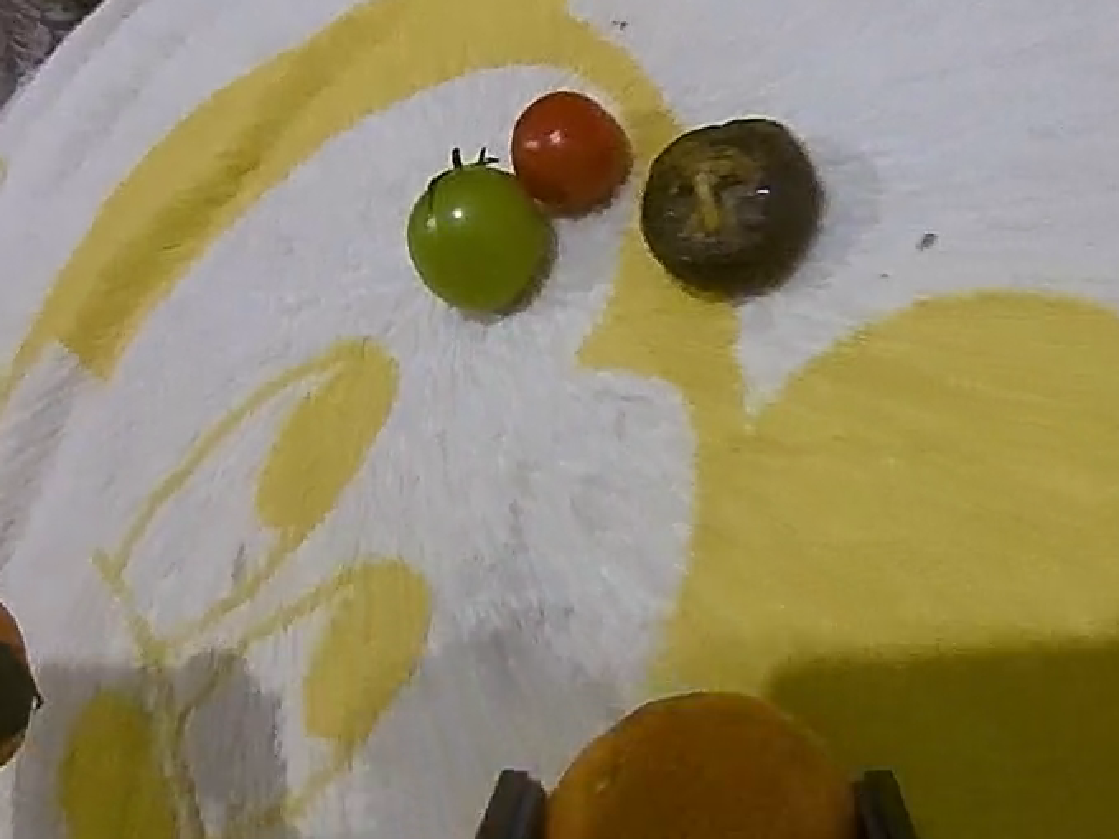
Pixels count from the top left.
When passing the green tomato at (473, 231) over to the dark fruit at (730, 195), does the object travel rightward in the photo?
yes
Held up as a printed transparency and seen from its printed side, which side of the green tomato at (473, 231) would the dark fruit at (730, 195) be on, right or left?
right
